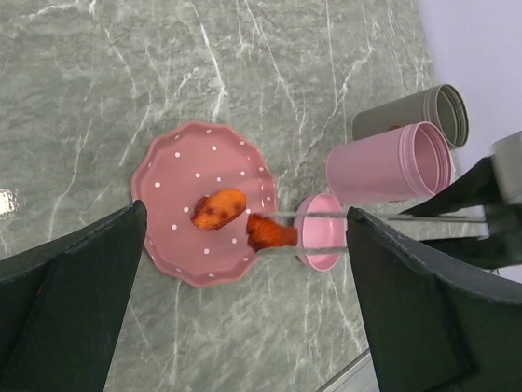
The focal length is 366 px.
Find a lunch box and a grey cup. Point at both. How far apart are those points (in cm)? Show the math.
Lunch box: pixel (388, 163), depth ~ 50.4 cm
Grey cup: pixel (423, 115), depth ~ 54.4 cm
Gap in the image plane ~ 10.0 cm
Depth gap = 54.4 - 50.4 = 4.0 cm
Distance = sqrt(gap in the image plane**2 + depth gap**2) = sqrt(10.0**2 + 4.0**2) = 10.8 cm
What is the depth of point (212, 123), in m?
0.481
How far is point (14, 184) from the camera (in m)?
0.339
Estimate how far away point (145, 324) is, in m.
0.390
